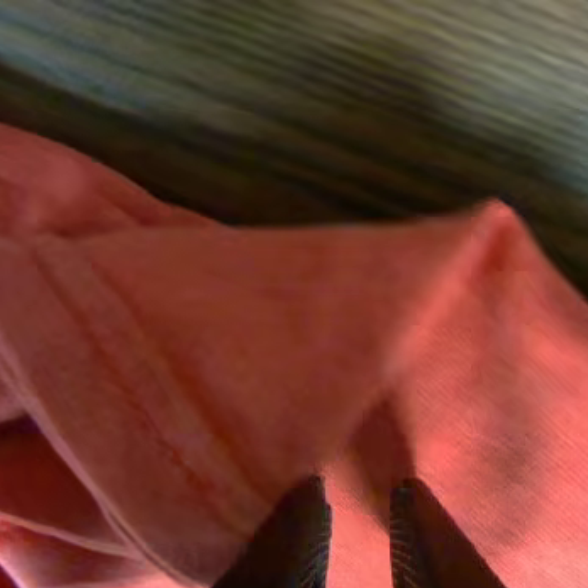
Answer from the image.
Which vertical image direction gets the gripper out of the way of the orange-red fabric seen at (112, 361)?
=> down
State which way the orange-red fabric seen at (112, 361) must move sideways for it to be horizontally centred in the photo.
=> right
